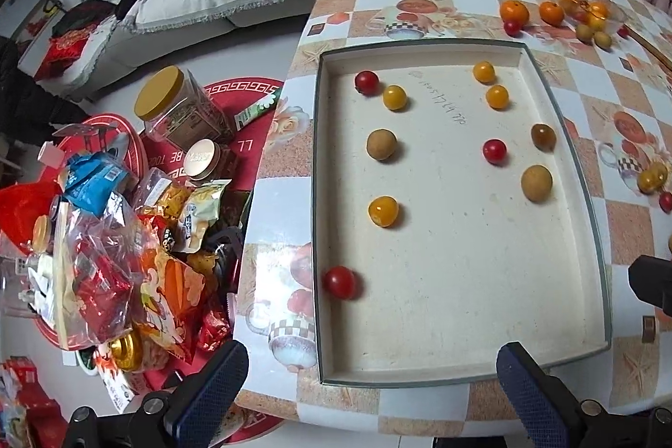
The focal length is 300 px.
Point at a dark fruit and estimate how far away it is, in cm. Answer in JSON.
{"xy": [544, 137], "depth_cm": 21.3}
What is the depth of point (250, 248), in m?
0.249
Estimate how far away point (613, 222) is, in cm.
20.8
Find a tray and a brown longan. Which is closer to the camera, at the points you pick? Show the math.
Tray: at (465, 374), depth ≈ 17.9 cm
Brown longan: at (381, 144), depth ≈ 22.3 cm
Depths: 17.9 < 22.3
Closer to the camera: tray
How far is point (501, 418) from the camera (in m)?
0.189
